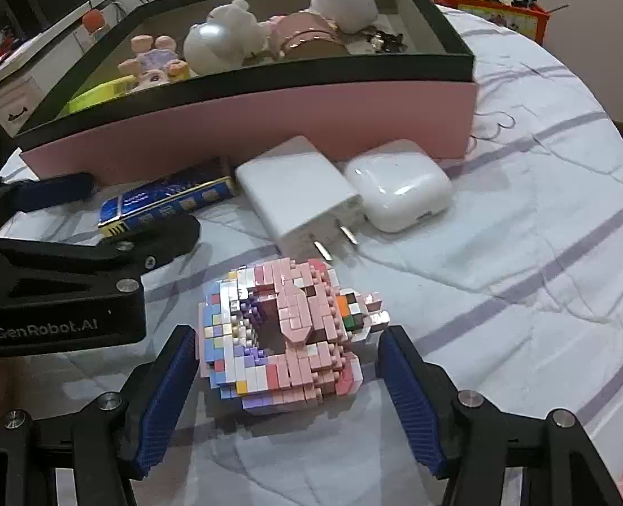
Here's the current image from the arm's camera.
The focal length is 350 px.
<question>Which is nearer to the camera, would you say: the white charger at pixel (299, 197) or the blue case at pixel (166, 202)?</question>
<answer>The white charger</answer>
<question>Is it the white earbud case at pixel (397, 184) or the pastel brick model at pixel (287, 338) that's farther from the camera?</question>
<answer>The white earbud case</answer>
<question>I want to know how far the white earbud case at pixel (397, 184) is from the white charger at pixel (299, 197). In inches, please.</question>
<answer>About 1.7 inches</answer>
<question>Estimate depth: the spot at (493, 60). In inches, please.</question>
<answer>About 8.5 inches</answer>
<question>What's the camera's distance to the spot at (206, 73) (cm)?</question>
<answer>About 21.8 centimetres</answer>
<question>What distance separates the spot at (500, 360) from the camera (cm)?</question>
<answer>About 11.2 centimetres</answer>
